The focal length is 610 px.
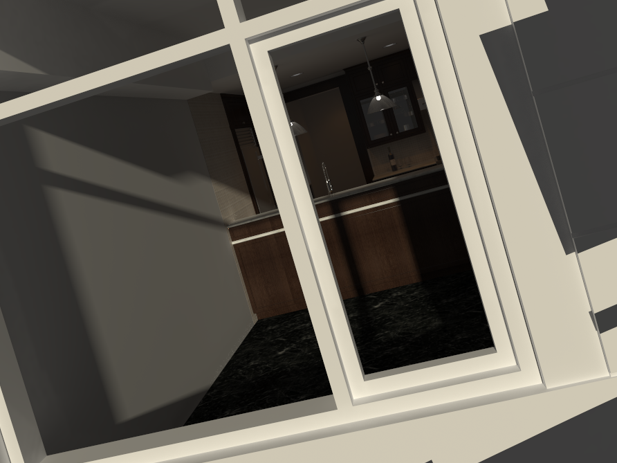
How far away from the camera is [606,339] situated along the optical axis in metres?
2.31

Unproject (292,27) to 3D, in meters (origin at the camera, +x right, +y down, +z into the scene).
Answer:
(-0.06, -0.81, 2.37)

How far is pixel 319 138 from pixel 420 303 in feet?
25.7

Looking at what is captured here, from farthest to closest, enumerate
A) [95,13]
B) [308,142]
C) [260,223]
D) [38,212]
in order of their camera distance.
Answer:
[308,142] > [260,223] > [95,13] > [38,212]

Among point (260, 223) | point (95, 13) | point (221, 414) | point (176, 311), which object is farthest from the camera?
point (260, 223)

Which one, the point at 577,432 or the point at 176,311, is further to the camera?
the point at 176,311

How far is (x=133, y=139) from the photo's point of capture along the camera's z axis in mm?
4850

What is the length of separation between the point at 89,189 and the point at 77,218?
28 cm

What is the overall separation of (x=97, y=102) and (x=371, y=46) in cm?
386

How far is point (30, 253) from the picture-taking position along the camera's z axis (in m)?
3.31

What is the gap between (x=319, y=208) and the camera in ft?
20.9

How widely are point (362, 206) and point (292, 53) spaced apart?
171cm

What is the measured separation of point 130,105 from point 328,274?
310 centimetres

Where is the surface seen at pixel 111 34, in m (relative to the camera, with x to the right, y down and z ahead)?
(-1.40, -1.40, 4.19)

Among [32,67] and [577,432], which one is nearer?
[577,432]

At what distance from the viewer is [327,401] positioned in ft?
8.80

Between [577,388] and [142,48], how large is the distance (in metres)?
3.83

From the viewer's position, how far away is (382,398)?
2554mm

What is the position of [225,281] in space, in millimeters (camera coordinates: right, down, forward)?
(-824, 487, 6097)

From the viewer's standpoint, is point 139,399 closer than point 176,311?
Yes

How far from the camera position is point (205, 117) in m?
6.69

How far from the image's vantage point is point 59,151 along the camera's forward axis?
12.4 feet

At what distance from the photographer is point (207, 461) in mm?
2605
